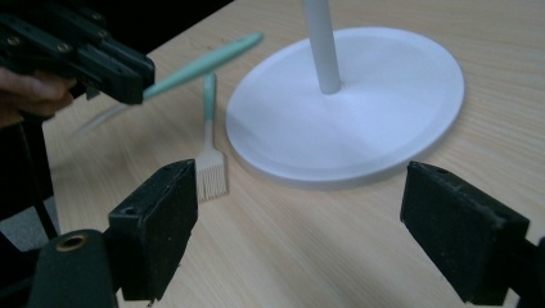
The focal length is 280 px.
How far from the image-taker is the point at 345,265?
163 mm

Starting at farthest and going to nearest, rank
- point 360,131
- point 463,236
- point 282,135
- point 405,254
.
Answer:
point 282,135
point 360,131
point 405,254
point 463,236

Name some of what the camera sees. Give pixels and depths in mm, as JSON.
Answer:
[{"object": "silicone brush", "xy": [210, 168], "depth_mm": 234}]

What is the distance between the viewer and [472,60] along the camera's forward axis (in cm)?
23.7

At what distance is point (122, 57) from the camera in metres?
0.170

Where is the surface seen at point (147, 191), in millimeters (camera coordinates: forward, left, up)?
(73, 33, -10)

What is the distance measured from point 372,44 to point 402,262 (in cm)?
21.0

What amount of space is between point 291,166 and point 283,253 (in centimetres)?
6.3

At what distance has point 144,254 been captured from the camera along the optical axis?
6.4 centimetres

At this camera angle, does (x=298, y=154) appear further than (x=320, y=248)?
Yes

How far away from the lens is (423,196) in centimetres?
8.6

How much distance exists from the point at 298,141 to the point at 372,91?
77 millimetres

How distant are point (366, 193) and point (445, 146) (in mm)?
65

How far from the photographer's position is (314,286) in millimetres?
160

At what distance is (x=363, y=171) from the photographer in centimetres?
18.8

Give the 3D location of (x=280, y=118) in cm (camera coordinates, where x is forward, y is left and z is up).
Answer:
(24.6, -0.8, 3.2)

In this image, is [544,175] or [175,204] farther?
[544,175]

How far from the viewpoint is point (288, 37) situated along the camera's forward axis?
0.358 m
